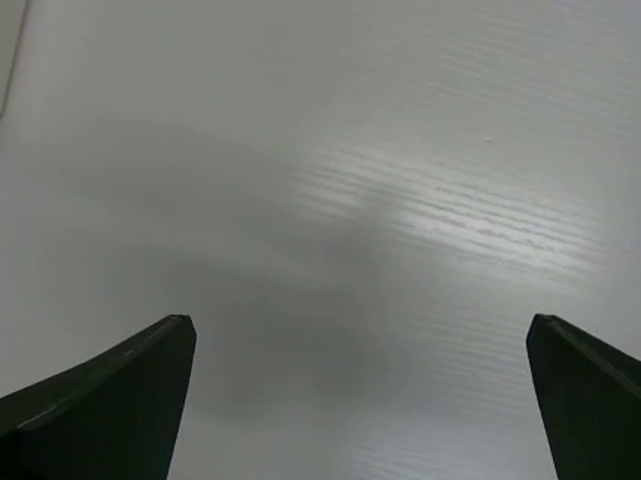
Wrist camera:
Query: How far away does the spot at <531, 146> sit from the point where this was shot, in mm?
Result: The depth is 273 millimetres.
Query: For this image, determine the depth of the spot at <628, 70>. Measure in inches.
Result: I'd say 11 inches.
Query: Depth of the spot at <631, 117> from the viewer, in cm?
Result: Depth: 27 centimetres.
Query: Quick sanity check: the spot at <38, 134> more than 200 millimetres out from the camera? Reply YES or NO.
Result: YES
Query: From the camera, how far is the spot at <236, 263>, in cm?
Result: 29 centimetres from the camera.
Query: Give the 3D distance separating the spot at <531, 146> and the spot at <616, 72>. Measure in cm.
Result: They're about 5 centimetres apart.
